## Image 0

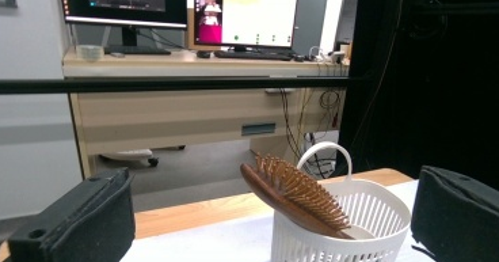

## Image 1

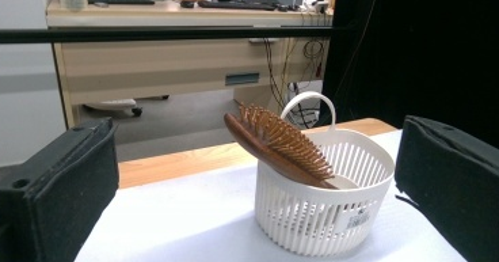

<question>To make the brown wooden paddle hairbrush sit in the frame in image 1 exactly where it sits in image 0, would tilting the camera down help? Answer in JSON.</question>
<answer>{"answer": "no"}</answer>
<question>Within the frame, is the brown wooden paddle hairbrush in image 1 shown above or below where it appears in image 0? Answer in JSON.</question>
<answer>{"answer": "above"}</answer>
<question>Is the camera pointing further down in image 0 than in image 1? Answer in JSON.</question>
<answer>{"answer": "no"}</answer>
